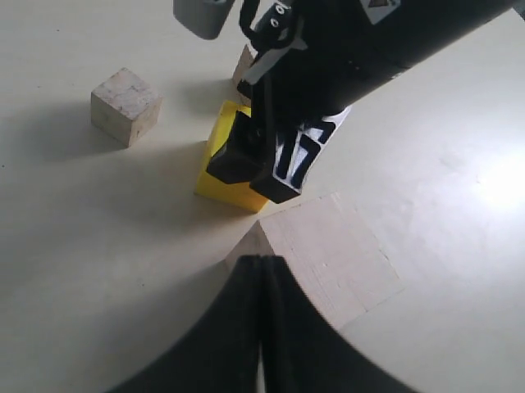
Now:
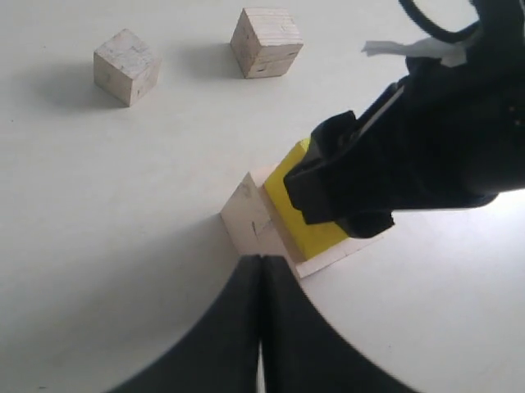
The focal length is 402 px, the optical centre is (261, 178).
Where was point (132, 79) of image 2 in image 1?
[131, 120]
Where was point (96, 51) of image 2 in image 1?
[93, 92]
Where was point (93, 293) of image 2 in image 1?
[86, 357]
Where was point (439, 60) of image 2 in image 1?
moved
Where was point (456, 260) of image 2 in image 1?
[475, 304]
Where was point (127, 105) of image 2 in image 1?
[126, 146]
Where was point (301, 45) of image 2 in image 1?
hidden
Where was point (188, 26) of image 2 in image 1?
[189, 62]
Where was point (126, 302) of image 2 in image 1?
[123, 366]
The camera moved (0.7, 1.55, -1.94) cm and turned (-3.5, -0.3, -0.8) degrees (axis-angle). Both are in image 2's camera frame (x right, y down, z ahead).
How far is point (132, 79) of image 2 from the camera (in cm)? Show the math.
Same point in image 1: (131, 120)
Lens distortion: small
Corrected for the turn = (131, 120) rotated by (3.5, 0.3, 0.8) degrees = (133, 93)
Parallax in y = 93 - 79 = 14 px
Pixels from centre = 93 - 178 = -85 px
Depth = (focal length · move down - pixels from centre · move ahead) / parallax = (402 · 1.55 - (-85) · (-1.94)) / 14 = (623.1 - 164.9) / 14 = 458.2 / 14 = 32.7 cm
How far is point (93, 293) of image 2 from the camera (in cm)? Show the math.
Same point in image 1: (86, 357)
Lens distortion: small
Corrected for the turn = (86, 357) rotated by (3.5, 0.3, 0.8) degrees = (90, 326)
Parallax in y = 326 - 293 = 33 px
Pixels from centre = 326 - 178 = 148 px
Depth = (focal length · move down - pixels from centre · move ahead) / parallax = (402 · 1.55 - 148 · (-1.94)) / 33 = (623.1 - (-287.12)) / 33 = 910.22 / 33 = 27.6 cm
